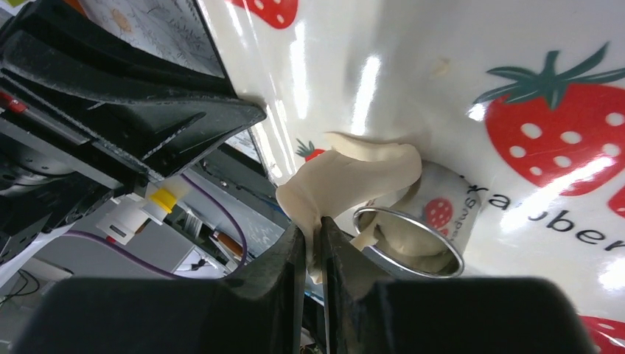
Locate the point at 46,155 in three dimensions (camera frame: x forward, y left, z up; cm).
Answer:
(18.3, 15.6, 1.5)

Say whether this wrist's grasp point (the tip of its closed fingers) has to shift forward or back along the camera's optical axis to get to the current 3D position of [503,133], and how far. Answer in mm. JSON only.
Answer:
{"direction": "back", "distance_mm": 25}

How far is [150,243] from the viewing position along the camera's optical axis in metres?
2.221

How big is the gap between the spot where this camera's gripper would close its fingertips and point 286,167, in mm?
116

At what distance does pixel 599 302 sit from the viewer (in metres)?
0.170

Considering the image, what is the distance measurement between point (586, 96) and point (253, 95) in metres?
0.159

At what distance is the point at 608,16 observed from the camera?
8.1cm

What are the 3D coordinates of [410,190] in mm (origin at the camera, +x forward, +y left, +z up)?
(160, -48, -5)

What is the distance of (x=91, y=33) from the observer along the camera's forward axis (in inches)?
6.63

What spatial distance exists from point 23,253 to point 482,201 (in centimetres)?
42.2

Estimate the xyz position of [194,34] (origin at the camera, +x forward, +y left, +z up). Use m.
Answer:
(0.198, 0.076, 0.091)

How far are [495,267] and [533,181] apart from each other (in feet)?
0.296

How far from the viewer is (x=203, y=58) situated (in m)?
0.213

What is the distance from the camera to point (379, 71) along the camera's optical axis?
0.135 m

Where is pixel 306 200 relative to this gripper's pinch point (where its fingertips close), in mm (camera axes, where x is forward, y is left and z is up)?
(-6, 3, 9)

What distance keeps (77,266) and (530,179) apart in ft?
3.199

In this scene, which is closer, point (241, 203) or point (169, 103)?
point (169, 103)

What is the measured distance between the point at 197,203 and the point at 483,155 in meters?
0.634

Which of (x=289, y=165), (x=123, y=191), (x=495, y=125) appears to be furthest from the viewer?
(x=289, y=165)

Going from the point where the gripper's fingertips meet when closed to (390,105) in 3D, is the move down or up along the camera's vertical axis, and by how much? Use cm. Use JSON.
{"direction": "up", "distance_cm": 5.3}

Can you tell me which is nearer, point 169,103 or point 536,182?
point 536,182

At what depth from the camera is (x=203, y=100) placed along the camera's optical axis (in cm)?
18.0

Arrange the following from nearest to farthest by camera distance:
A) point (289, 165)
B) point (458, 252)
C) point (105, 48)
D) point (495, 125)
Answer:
point (495, 125)
point (458, 252)
point (105, 48)
point (289, 165)

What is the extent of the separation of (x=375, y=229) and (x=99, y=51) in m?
0.178

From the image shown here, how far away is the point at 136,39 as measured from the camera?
0.246 meters

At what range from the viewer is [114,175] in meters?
0.189

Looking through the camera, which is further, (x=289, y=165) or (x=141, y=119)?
(x=289, y=165)
